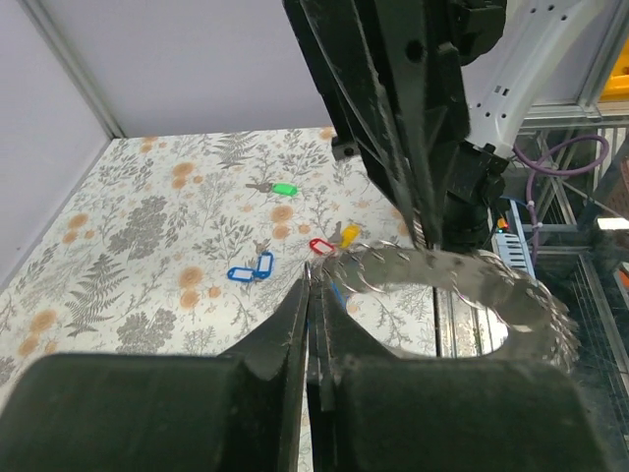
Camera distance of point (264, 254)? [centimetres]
About 60.2 cm.
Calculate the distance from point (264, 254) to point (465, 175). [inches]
I'd say 12.3 in.
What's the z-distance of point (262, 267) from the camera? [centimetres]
About 58.4 cm from the camera.
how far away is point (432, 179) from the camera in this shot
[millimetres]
Depth: 187 mm.
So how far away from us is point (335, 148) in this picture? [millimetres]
I'd say 225 mm.
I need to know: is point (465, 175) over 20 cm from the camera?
yep
